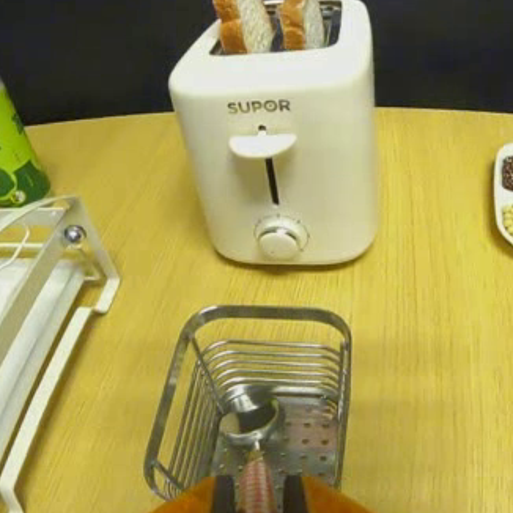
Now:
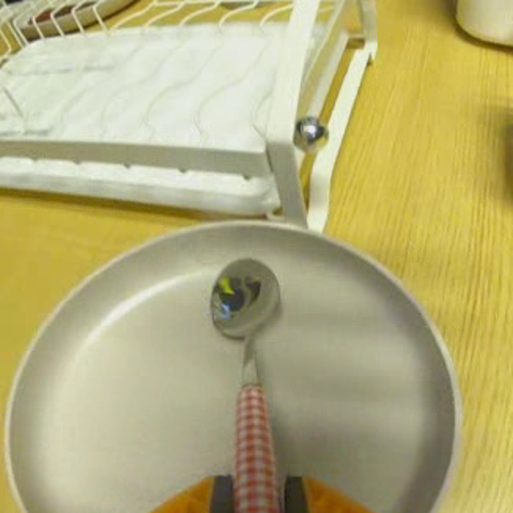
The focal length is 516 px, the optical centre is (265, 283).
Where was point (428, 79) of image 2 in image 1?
[151, 330]
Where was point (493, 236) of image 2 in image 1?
out of view
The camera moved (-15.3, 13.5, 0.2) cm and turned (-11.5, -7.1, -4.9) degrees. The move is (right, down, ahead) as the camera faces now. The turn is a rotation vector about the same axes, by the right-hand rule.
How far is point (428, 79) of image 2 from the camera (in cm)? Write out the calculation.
Same point in image 1: (151, 330)
Lens distortion: too large to triangulate
Depth by eye ≈ 33.9 cm
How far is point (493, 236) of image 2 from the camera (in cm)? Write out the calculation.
Same point in image 1: out of view, so can't triangulate
Depth by eye ≈ 25.0 cm
